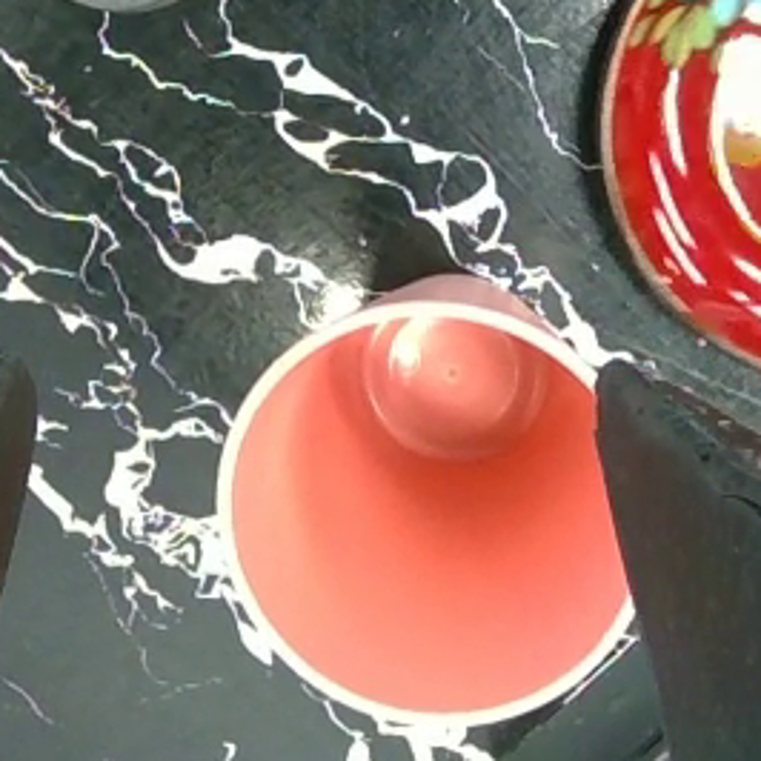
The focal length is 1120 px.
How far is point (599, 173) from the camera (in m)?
0.333
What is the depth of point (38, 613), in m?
0.376
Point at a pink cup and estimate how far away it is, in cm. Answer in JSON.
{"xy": [416, 536], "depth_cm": 29.4}
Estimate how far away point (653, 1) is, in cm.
30.0
